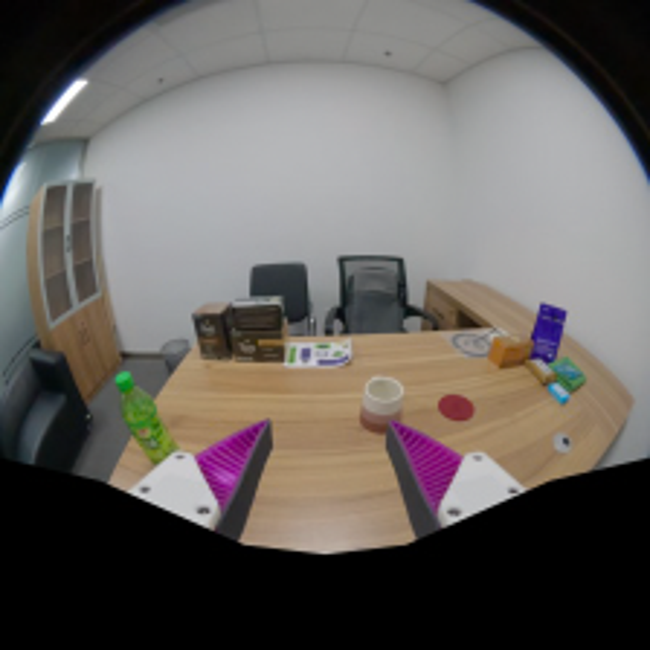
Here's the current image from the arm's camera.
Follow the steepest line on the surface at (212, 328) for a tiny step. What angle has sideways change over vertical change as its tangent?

2°

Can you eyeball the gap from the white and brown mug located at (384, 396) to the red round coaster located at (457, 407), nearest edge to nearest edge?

10.7 centimeters

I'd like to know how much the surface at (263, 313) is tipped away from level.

87°

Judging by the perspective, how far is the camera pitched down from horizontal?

24°

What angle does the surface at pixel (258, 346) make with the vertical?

1°

